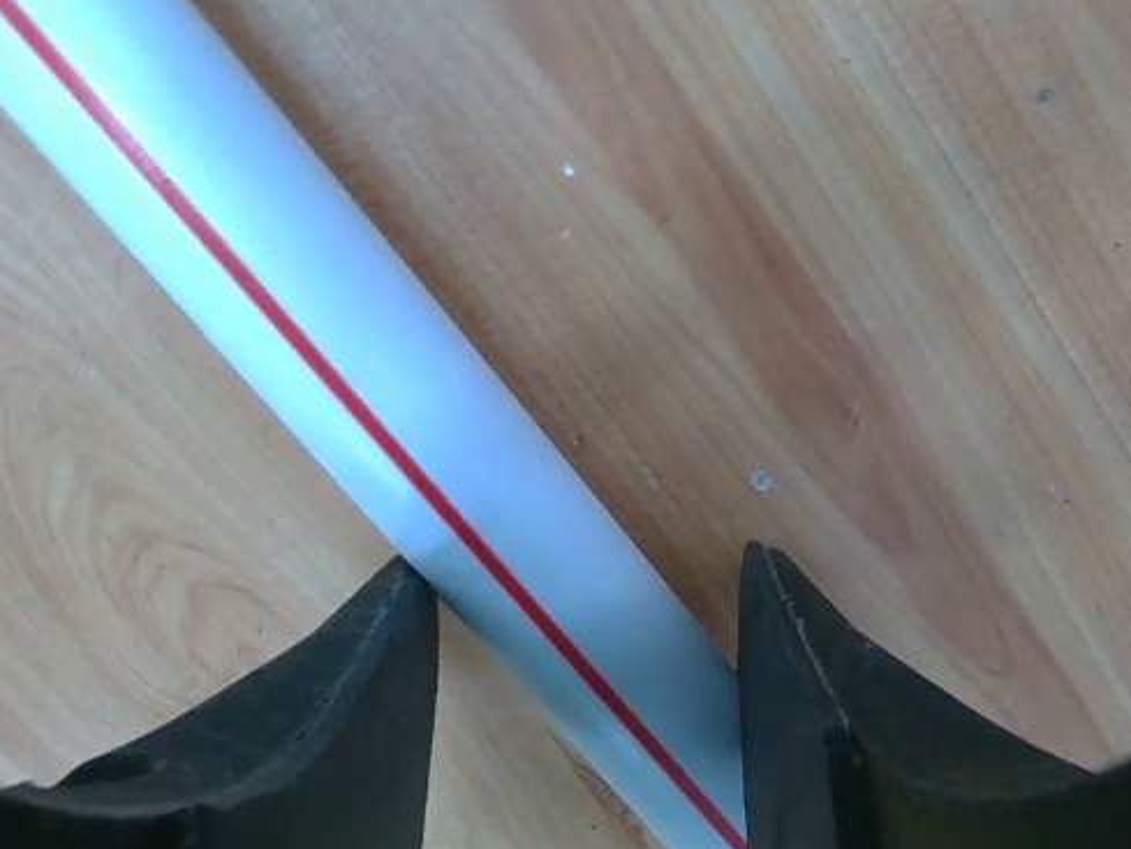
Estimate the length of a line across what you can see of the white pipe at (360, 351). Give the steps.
True size ~ 2.4 cm
Endpoints: (284, 420), (427, 292)
Size in pixels = sqrt((427 - 284)**2 + (420 - 292)**2) = 192 px
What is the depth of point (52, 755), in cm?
16.3
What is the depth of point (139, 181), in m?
0.112
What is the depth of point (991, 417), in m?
0.147
